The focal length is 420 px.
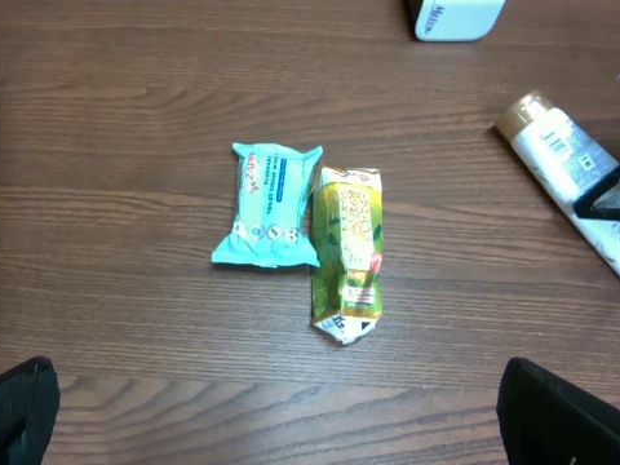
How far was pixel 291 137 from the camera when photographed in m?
0.42

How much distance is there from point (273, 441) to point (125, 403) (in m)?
0.11

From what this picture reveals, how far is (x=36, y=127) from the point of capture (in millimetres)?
387

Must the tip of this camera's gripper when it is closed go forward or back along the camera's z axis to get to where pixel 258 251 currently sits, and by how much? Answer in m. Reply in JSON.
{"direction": "forward", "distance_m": 0.243}

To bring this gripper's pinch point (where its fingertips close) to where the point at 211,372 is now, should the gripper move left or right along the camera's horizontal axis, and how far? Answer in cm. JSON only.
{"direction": "left", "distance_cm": 6.7}

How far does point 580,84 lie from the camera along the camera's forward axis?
1.605 feet

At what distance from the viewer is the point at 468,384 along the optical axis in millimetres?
341

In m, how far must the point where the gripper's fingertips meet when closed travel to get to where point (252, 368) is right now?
0.24

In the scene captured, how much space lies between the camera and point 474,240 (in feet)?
1.29

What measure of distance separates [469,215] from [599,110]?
212 millimetres

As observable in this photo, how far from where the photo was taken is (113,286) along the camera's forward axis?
335 mm

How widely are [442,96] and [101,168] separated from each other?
1.170 feet

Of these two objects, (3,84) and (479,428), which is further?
(3,84)

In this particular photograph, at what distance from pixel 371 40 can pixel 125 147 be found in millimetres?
297

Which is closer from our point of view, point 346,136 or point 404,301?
point 404,301

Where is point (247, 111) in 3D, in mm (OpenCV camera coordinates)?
(-64, -123, 423)

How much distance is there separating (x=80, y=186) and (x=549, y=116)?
1.433 feet

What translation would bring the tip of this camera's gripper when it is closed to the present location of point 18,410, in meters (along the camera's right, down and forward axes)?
(-0.047, 0.001, -0.018)

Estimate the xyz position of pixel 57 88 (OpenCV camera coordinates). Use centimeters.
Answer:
(-26.0, -14.9, 40.8)

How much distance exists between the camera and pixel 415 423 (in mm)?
324

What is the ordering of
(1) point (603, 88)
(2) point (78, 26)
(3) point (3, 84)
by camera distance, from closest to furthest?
(3) point (3, 84)
(2) point (78, 26)
(1) point (603, 88)

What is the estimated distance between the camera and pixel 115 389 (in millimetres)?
305

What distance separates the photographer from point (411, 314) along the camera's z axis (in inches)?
14.08

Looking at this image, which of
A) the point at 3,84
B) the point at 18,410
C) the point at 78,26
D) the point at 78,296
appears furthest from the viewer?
the point at 78,26

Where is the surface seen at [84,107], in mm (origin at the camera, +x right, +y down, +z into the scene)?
(-227, -126, 403)

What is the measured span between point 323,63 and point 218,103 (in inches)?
4.95

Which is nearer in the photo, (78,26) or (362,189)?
(362,189)
